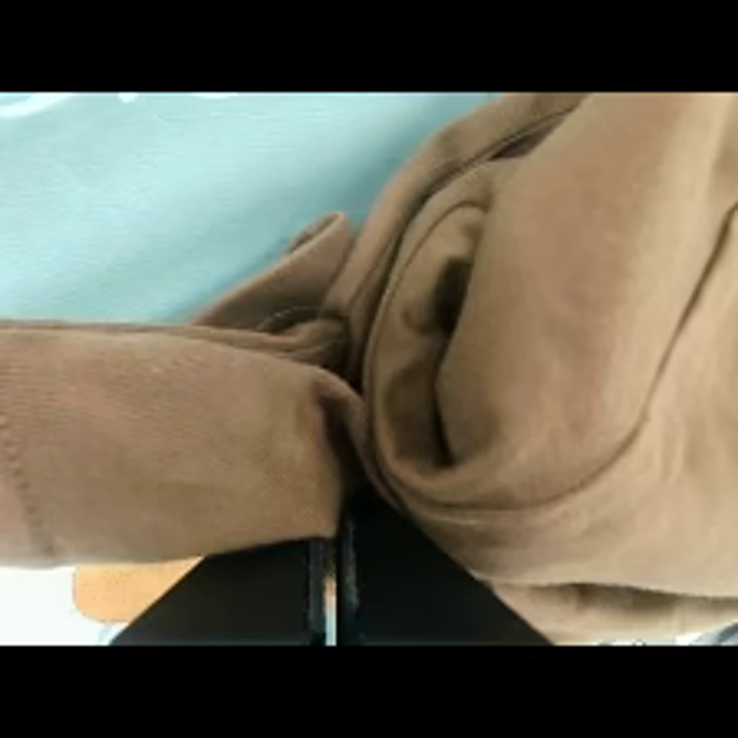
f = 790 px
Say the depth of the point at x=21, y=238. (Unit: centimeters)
About 14.0 cm
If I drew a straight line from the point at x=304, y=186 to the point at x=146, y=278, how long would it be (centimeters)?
About 3.8 cm
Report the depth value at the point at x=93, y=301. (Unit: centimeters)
About 15.3 cm
